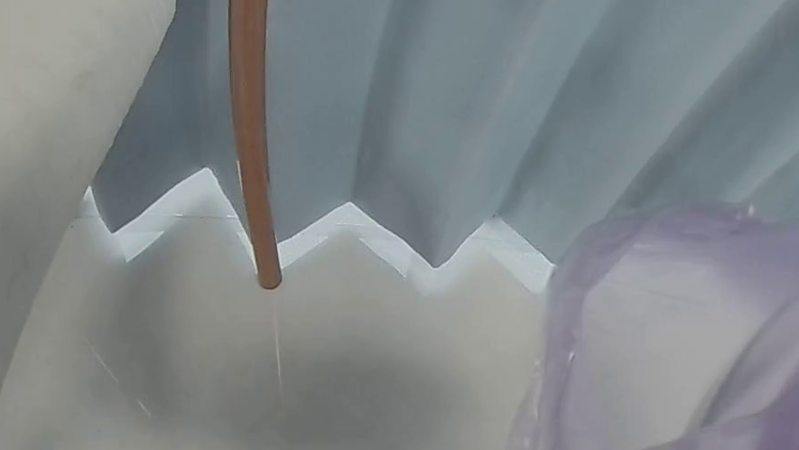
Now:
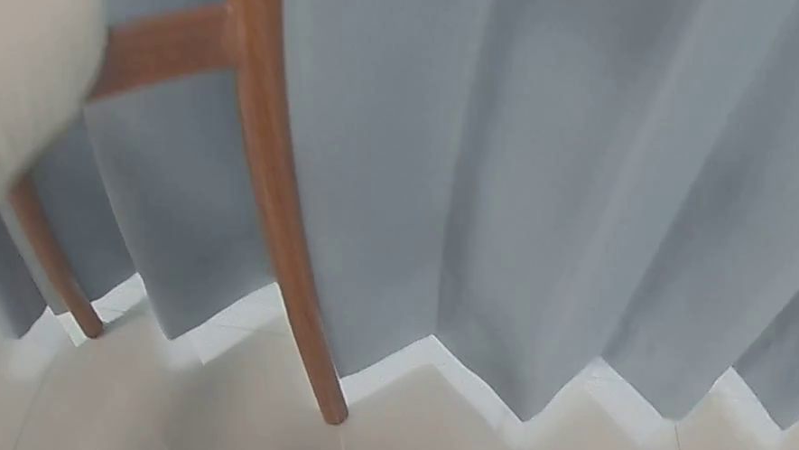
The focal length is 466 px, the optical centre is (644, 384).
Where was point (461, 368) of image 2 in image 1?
[377, 227]
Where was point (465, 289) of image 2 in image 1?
[380, 160]
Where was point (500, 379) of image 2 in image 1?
[414, 233]
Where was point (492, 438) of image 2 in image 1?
[406, 288]
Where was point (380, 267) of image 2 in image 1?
[311, 143]
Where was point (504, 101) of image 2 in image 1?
[421, 3]
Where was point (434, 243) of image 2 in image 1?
[354, 121]
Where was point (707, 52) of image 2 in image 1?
out of view
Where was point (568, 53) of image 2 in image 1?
out of view
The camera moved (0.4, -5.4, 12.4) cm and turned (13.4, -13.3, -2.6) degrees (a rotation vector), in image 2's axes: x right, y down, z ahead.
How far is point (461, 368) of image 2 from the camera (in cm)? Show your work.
Match in image 1: (377, 227)
Lens distortion: too large to triangulate
Depth ≈ 53.7 cm
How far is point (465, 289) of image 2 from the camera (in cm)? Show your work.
Match in image 1: (380, 160)
Lens distortion: too large to triangulate
Depth ≈ 44.4 cm
